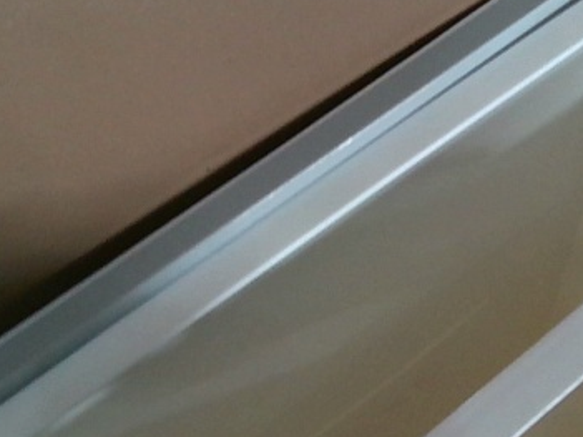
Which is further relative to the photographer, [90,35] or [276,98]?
[276,98]

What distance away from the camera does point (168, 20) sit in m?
0.133

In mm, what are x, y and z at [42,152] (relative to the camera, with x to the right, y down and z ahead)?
(-51, -13, 137)

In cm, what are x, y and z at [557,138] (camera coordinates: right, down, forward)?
(8.4, -2.5, 20.0)

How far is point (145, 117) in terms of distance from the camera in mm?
146

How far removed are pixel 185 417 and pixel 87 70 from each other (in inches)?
3.93

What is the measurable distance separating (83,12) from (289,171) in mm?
60

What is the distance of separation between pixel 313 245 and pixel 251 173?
0.024m

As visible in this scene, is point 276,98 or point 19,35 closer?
point 19,35

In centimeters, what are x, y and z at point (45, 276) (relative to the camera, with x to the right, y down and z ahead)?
(-6.0, 1.4, 16.1)

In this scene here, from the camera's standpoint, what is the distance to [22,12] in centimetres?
11.6

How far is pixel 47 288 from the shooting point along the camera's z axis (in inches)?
6.46

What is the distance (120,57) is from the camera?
132mm

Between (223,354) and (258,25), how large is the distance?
3.30 inches

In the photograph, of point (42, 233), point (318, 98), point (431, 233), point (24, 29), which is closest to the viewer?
point (24, 29)

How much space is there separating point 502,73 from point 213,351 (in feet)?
0.349

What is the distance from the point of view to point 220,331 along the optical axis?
16.4 cm

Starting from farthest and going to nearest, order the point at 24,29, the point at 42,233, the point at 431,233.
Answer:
the point at 431,233, the point at 42,233, the point at 24,29

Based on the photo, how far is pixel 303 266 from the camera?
166 millimetres

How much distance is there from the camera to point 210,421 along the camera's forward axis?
0.626ft

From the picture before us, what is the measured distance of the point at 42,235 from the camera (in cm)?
15.2

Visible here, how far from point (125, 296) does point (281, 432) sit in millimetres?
96

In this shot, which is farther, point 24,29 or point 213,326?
point 213,326
